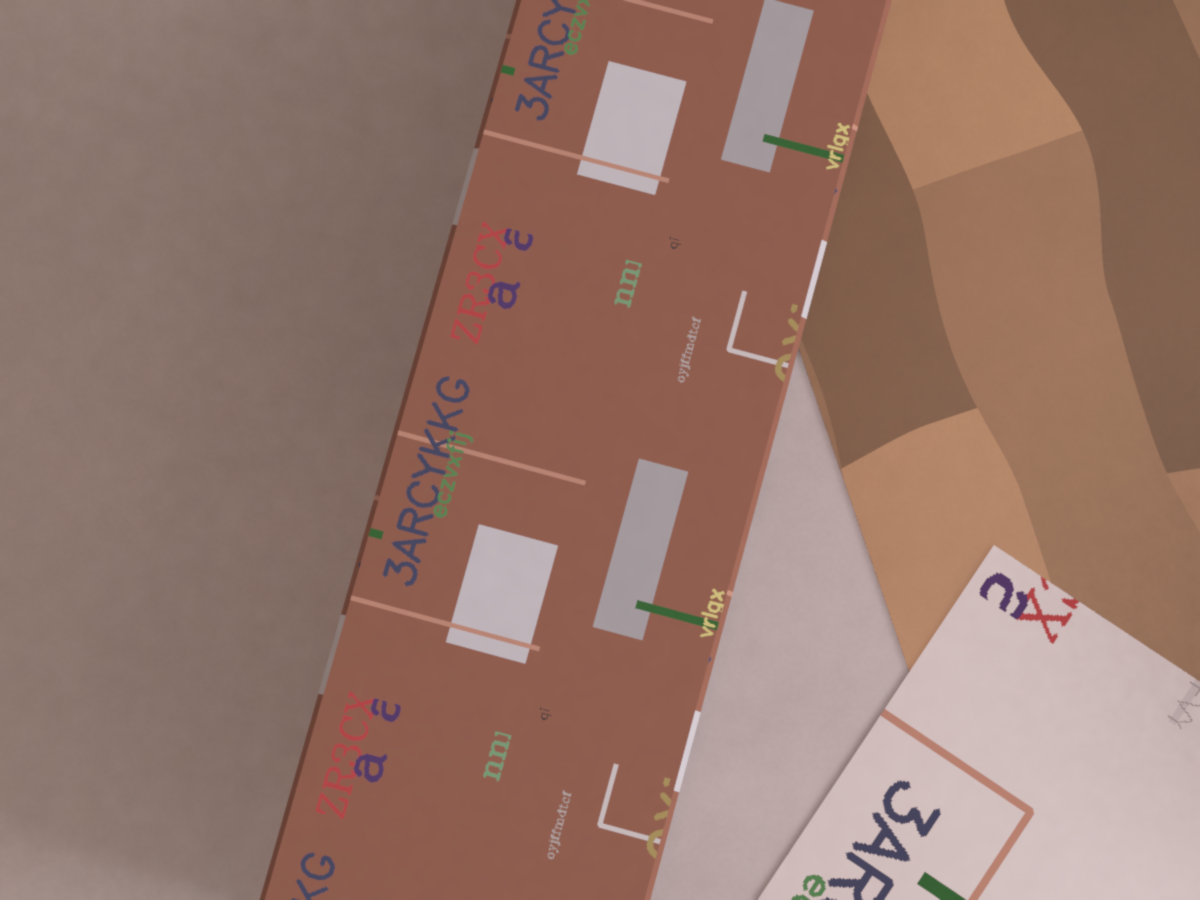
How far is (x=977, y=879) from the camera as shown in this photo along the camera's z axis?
25.80 inches

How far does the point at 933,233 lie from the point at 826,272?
0.072 feet

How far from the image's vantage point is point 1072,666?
661mm

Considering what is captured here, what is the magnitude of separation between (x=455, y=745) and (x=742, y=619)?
0.558ft

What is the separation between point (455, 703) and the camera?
19.75 inches

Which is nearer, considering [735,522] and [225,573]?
[735,522]

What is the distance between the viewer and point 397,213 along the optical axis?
67.6cm

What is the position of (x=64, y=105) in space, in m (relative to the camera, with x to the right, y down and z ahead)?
(-0.103, -0.066, 0.680)

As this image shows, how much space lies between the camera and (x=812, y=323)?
0.67 m

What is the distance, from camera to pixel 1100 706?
660 millimetres

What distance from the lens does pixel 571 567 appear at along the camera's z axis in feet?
1.66

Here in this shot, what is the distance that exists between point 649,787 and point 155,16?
244 mm

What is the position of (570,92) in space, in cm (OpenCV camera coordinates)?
(-0.4, -5.2, 51.5)

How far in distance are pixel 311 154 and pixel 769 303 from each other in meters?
0.19

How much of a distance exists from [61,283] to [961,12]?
0.18m

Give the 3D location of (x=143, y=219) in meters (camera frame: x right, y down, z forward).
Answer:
(-0.088, -0.044, 0.676)

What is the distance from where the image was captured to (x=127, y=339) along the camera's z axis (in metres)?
0.67

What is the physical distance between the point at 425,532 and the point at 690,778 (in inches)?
6.57

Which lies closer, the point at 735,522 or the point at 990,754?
the point at 735,522

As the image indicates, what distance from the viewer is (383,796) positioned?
500 millimetres
